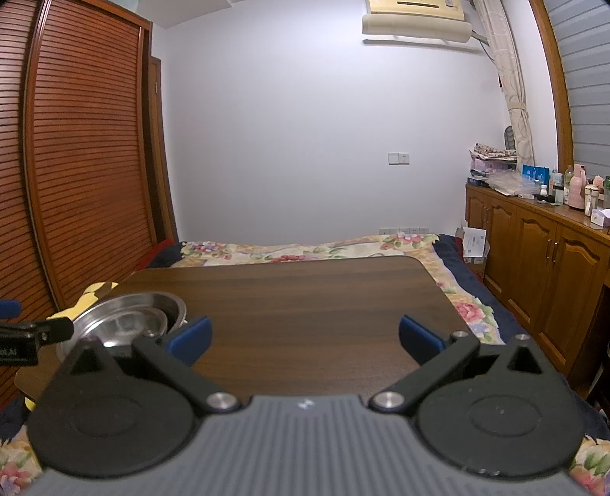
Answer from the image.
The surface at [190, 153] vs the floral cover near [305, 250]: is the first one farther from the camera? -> Yes
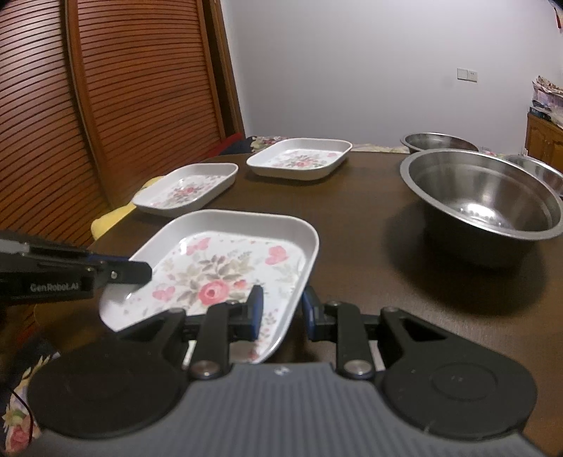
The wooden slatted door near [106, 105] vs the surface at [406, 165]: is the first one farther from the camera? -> Yes
